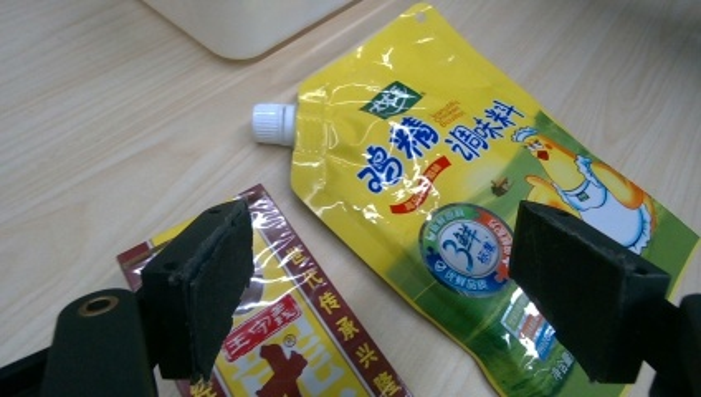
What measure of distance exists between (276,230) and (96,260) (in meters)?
0.079

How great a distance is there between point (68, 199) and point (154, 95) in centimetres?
7.1

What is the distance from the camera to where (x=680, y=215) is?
20.3 cm

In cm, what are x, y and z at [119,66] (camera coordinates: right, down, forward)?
(-13.2, -7.6, 20.4)

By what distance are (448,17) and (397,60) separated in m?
0.088

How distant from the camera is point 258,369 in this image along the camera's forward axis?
0.379ft

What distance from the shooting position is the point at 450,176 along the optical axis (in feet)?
0.555

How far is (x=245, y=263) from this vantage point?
3.47 inches

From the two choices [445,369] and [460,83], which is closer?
[445,369]

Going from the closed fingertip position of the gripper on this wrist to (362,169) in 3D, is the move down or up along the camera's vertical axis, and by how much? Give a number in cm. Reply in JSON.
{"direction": "up", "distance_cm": 2.1}

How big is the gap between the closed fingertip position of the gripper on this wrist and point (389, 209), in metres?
0.050

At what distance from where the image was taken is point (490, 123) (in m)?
0.195

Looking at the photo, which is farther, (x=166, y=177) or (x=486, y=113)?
(x=486, y=113)

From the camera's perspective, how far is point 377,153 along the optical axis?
0.177 m

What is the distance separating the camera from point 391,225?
15.8 cm

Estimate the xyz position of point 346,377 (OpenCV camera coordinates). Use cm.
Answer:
(-0.1, 5.9, 11.8)

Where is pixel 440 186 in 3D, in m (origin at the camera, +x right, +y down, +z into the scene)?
(0.042, -0.006, 0.168)

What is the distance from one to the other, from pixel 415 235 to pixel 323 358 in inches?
2.52

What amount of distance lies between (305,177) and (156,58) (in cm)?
12.6

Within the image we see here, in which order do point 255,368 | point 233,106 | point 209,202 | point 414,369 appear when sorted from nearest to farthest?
point 255,368, point 414,369, point 209,202, point 233,106

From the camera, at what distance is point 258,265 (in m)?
0.133

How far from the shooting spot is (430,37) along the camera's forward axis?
22.5 centimetres

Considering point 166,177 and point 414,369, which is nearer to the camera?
point 414,369

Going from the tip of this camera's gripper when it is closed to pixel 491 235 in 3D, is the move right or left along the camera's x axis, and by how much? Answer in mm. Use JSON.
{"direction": "right", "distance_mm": 52}

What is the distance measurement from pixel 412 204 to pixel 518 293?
5.7 centimetres

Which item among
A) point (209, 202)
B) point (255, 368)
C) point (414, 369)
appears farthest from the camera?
point (209, 202)

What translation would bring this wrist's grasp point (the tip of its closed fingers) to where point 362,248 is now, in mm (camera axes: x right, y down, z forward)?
(-4, 15, 45)
